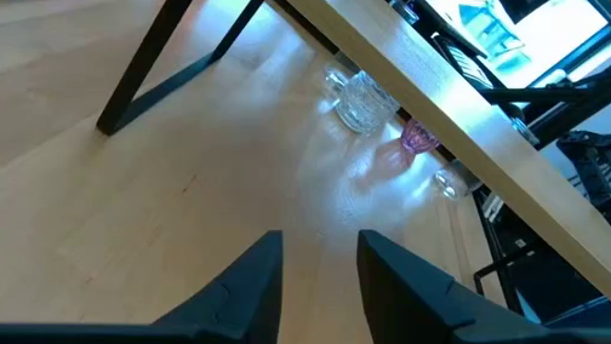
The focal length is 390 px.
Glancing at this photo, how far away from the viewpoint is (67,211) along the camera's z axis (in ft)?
0.617

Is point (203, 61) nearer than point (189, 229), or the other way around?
point (189, 229)

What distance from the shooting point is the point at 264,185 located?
315 mm

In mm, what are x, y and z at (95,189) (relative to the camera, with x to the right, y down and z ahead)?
(-115, 10, 207)

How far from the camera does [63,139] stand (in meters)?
0.212

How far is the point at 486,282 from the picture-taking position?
0.501 metres

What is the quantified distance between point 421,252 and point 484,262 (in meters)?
0.165

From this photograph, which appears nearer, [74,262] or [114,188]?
[74,262]

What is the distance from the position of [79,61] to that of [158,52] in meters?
0.087

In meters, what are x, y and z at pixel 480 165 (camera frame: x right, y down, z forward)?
(0.091, -0.003, 0.209)

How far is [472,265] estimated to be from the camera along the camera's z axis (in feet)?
1.651

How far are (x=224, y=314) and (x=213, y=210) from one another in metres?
0.205

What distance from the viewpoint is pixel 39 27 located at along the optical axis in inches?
10.00

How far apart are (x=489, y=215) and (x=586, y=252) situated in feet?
1.619

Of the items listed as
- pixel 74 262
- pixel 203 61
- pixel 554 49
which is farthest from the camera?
pixel 554 49

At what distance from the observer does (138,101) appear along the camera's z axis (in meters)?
0.276

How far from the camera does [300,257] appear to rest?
28.8cm

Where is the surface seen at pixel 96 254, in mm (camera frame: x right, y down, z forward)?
(-102, 41, 184)

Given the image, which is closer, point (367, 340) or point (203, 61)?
point (367, 340)

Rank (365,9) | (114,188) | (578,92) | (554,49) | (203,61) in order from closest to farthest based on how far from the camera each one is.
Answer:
1. (114,188)
2. (365,9)
3. (203,61)
4. (578,92)
5. (554,49)

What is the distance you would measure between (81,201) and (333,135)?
317 millimetres

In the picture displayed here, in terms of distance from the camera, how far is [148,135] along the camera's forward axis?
26.1 centimetres

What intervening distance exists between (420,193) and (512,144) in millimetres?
249
